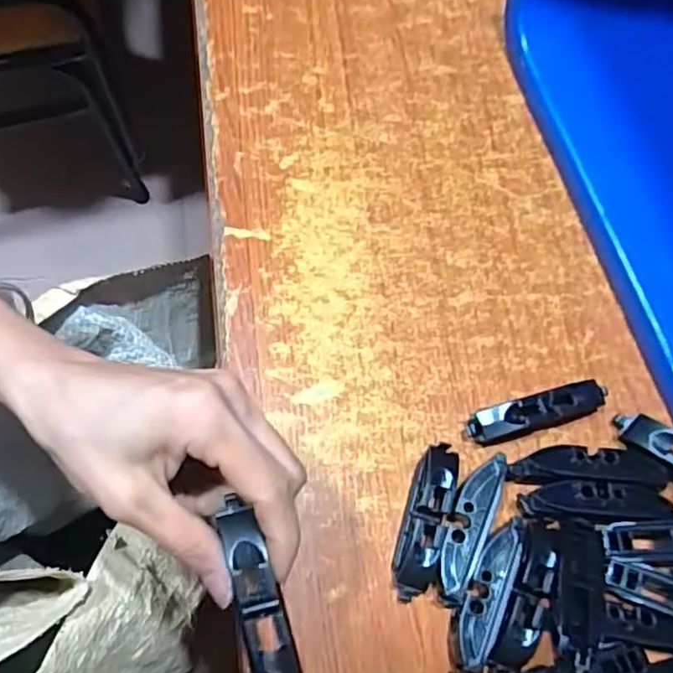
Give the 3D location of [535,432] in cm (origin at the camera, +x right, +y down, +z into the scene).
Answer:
(10.5, 5.7, 37.0)

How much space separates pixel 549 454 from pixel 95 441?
239mm

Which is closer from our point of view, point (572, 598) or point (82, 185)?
point (572, 598)

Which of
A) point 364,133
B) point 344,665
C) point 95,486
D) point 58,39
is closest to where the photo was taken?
point 95,486

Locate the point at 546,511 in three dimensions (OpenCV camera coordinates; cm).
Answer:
(10.3, 9.2, 33.9)

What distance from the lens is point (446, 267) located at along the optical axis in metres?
0.398

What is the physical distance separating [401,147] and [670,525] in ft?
0.844

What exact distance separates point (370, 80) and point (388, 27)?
4.4 centimetres

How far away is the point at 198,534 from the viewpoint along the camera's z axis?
220 mm

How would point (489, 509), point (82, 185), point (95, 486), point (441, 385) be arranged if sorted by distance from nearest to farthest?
point (95, 486) < point (489, 509) < point (441, 385) < point (82, 185)

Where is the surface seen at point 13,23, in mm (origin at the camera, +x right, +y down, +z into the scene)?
(-350, -333, 678)

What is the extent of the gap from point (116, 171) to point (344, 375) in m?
0.790

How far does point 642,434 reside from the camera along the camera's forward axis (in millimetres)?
367

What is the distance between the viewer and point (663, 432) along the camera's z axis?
1.192 feet

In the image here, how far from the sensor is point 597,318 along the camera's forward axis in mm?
407

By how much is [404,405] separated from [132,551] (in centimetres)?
17.3

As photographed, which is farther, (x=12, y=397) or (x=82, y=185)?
(x=82, y=185)

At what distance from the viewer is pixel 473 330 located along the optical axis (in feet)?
1.270

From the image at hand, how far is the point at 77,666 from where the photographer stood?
0.926ft

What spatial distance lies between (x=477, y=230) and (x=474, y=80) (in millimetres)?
104

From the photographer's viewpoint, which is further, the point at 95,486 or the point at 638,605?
the point at 638,605

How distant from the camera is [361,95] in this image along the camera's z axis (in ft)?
1.410

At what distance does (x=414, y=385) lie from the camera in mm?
366
